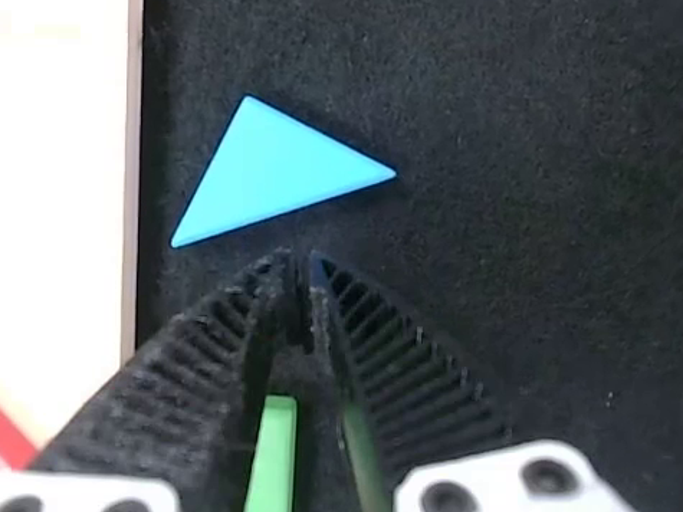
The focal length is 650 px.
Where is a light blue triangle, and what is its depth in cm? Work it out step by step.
Position in the image: (273, 184)
Endpoints: (247, 96), (285, 214)
Size in the image = sqrt((285 - 247)^2 + (214 - 96)^2) = 124 px
True size: about 2.5 cm
Distance = focal length * true size / size in the image = 650 * 2.5 / 124 = 13.1 cm
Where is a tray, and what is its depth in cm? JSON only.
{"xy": [28, 137], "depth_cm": 13.7}
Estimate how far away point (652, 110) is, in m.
0.138
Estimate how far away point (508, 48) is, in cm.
13.7
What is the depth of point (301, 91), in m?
0.137
